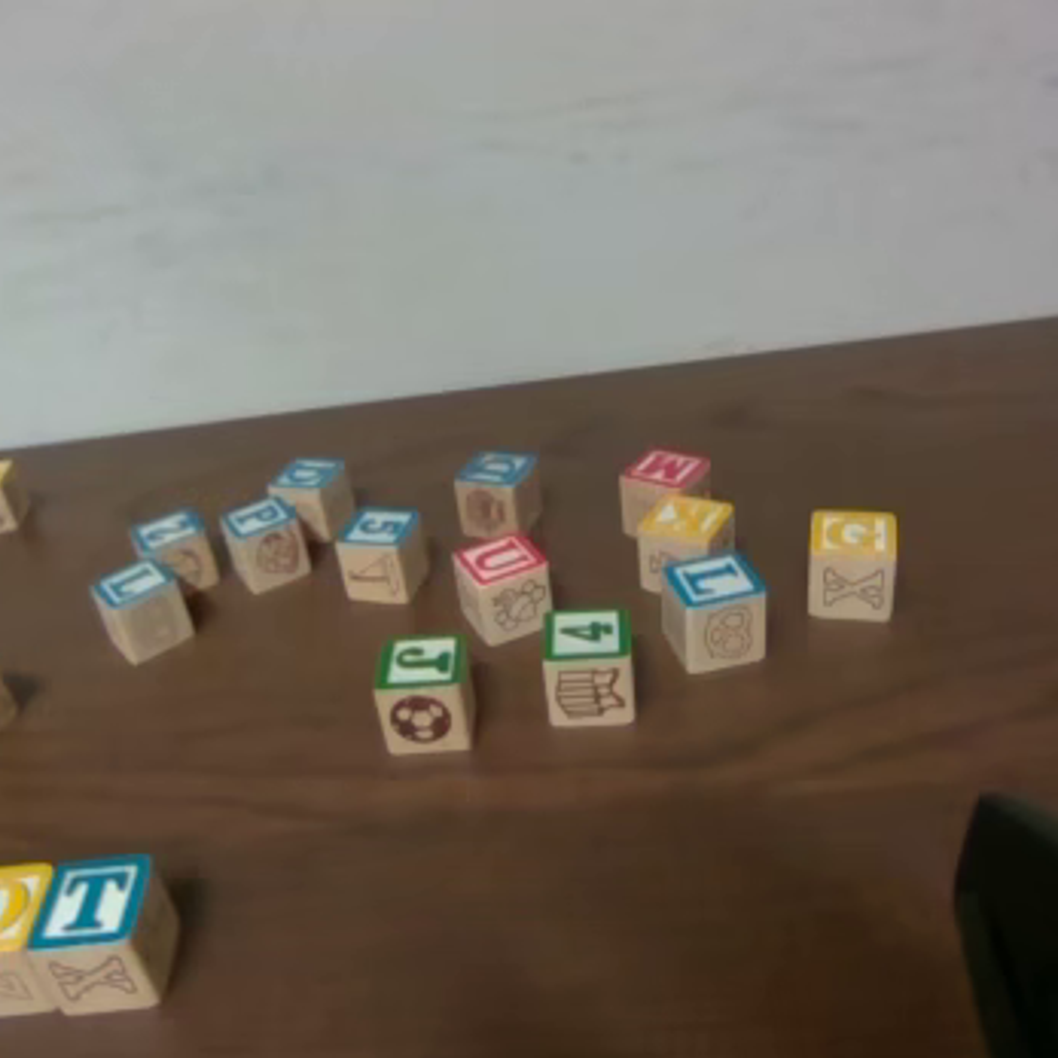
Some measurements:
### Drawing a vertical line through the wooden cube at pixel (108, 928), how many of the block at pixel (425, 690) and the wooden cube at pixel (108, 928) lie strictly to its right in the picture: one or none?
1. none
2. one
2.

### In the camera's view, which way would the block at pixel (425, 690) need to slide to line up with the wooden cube at pixel (108, 928): left or right?
1. right
2. left
2.

### Printing this photo line by line beginning at the top, would the wooden cube at pixel (108, 928) start printing earlier than the block at pixel (425, 690)?
1. yes
2. no
2.

